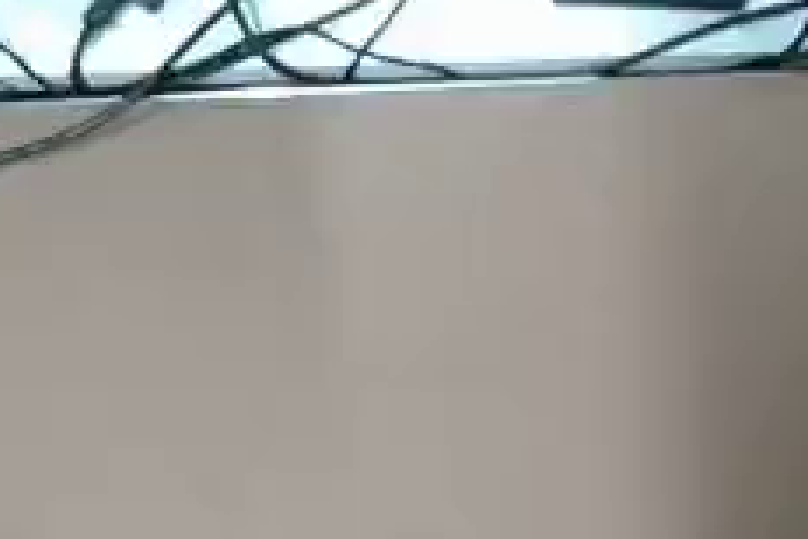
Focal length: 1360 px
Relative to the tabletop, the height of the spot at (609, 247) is 0.000 m.
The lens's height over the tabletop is 0.639 m.
